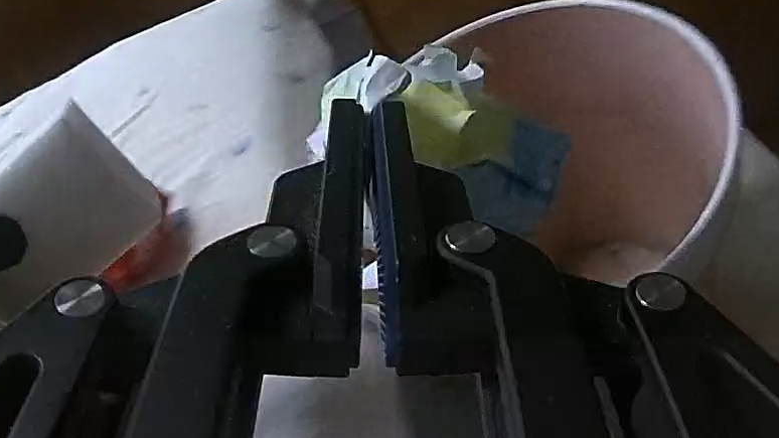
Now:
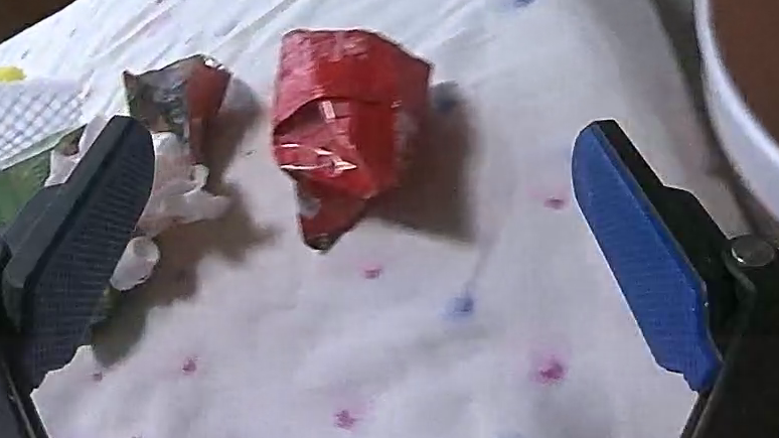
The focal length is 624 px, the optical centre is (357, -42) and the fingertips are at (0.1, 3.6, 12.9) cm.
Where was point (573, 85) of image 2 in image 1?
[257, 211]
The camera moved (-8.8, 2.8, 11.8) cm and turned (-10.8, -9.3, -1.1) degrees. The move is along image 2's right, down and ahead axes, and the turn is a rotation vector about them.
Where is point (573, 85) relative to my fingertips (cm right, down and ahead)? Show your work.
In image 1: (257, 211)
Lens distortion: too large to triangulate
Depth by eye ~ 23.2 cm
Right of the camera ~ 8.5 cm
Down from the camera ~ 5.0 cm
Offset = (right, down, depth) - fingertips = (8.5, 5.0, 23.2) - (0.1, 3.6, 12.9) = (8.4, 1.4, 10.3) cm
Between the fingers? no
